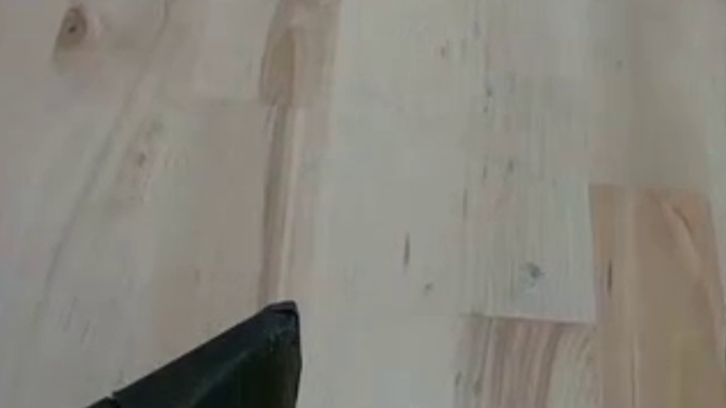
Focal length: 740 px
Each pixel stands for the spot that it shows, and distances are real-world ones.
point-to-point distance point (202,83)–point (706,404): 18.6 centimeters.
estimated depth of point (498,12): 26.7 centimeters.
range to point (706,404): 21.1 centimeters.
point (333,12) depth value: 26.2 centimeters.
